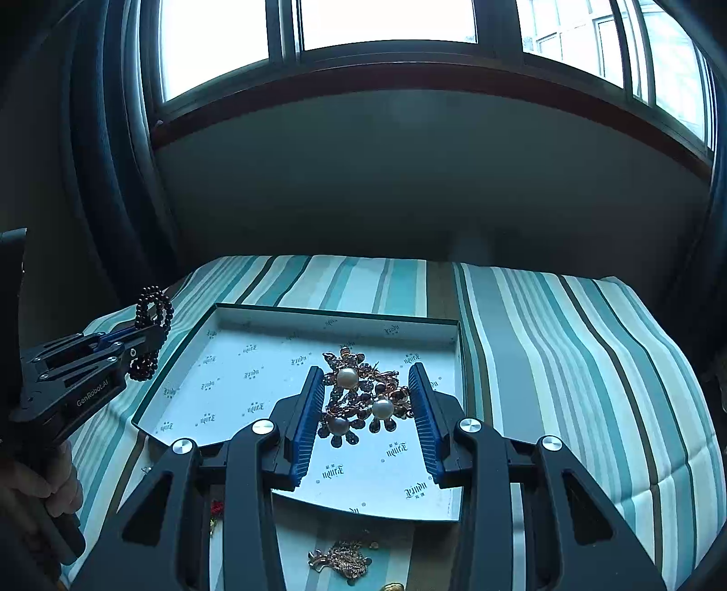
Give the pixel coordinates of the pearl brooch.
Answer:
[361,400]

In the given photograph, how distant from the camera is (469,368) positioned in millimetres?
292

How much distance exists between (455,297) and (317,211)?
0.469m

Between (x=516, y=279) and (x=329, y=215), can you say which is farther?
(x=329, y=215)

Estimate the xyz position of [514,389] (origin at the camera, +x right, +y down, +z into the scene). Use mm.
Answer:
(159, 91, 260)

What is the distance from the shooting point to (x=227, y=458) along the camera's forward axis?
63 mm

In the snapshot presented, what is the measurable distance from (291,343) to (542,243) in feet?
2.301

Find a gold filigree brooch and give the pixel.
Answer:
(341, 562)

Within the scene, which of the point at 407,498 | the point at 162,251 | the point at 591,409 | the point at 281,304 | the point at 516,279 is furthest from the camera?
the point at 162,251

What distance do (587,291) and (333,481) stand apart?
1.697ft

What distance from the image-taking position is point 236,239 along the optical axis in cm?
80.8

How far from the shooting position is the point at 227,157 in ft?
2.092

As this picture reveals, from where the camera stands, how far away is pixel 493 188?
59.6 centimetres

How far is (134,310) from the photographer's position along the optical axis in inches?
18.42

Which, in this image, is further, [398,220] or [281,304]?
[398,220]

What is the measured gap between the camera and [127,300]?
0.688m

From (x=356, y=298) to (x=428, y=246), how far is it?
404 millimetres

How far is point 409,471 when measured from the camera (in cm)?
20.7

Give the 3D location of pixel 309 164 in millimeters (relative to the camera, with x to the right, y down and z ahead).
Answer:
(-144, -357, 634)
